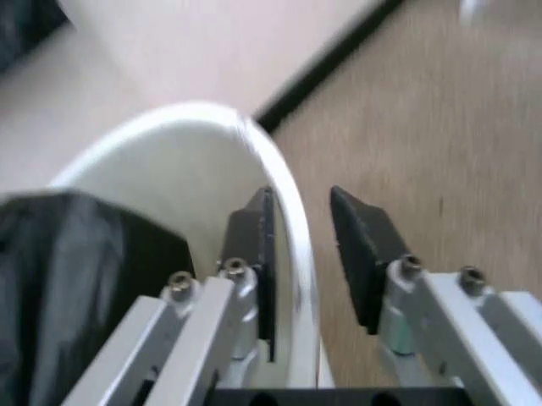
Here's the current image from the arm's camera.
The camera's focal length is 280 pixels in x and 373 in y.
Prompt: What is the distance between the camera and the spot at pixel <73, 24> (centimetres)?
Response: Approx. 40.5 cm.

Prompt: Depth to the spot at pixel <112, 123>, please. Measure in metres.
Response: Approx. 0.499 m.

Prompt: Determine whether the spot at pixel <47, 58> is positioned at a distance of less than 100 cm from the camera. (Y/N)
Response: Y.

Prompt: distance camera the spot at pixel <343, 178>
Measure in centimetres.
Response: Approx. 59.3 cm.

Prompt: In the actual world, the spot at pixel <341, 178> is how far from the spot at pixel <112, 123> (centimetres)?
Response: Approx. 45.9 cm.

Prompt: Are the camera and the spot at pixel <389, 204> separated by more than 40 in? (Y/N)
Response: N.

